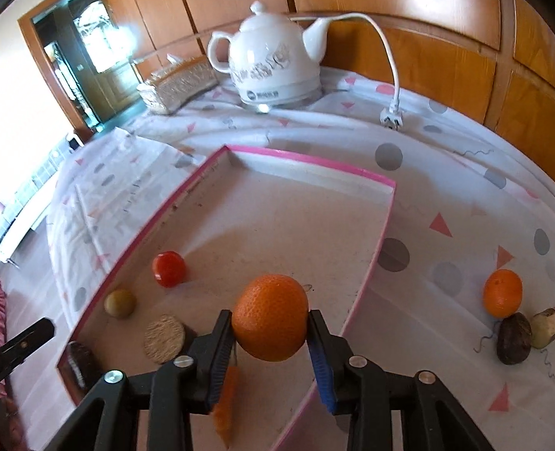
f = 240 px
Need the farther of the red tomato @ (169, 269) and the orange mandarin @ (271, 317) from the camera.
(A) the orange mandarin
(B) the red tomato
B
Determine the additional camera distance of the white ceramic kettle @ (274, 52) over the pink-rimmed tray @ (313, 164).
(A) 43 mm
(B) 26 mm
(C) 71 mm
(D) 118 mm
C
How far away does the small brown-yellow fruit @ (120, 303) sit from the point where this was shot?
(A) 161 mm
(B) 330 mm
A
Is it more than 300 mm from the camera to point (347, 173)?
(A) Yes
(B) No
B
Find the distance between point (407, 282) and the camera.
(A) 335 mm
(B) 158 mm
B
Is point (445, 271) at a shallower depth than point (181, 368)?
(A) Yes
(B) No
B
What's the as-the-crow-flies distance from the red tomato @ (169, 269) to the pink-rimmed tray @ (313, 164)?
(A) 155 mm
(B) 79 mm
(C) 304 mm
A
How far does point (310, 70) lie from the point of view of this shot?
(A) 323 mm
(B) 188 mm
A
